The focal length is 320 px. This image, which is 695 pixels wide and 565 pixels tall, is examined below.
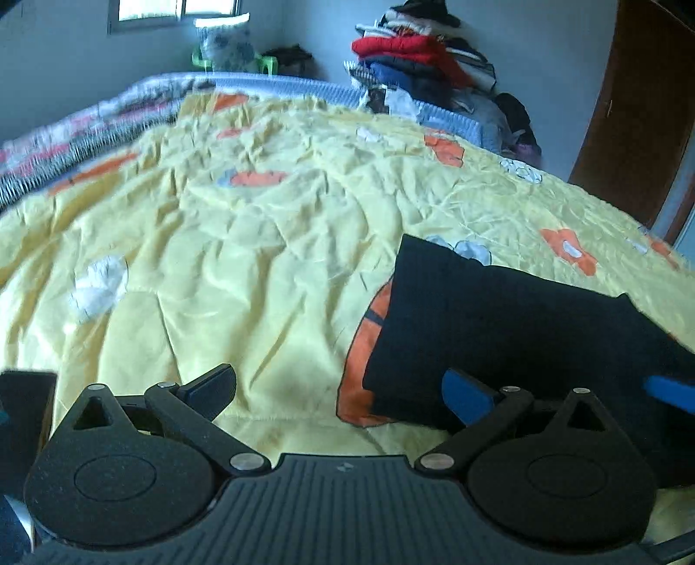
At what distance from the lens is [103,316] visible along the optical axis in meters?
0.191

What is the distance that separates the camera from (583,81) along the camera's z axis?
61.27 inches

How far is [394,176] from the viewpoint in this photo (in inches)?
16.53

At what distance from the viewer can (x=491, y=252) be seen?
322mm

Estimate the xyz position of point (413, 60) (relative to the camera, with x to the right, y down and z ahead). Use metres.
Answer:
(0.375, -1.283, 1.443)

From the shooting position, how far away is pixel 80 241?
0.240m

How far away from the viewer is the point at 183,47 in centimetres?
152.5

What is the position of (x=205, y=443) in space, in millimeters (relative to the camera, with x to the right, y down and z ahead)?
(-33, 36, 66)

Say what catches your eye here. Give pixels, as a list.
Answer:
- brown door (642, 117)
- window (173, 8)
- black pants (513, 330)

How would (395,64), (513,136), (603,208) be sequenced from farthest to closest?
(513,136), (395,64), (603,208)

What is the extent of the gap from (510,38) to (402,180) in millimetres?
2404

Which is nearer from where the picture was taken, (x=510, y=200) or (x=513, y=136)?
(x=510, y=200)

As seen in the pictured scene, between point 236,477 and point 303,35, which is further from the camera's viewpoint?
point 303,35

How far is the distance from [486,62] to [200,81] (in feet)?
5.960

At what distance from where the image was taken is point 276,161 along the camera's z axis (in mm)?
427

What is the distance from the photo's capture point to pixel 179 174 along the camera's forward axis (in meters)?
0.351

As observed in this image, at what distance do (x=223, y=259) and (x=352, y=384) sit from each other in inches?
5.78

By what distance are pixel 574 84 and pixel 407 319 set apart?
2695 millimetres
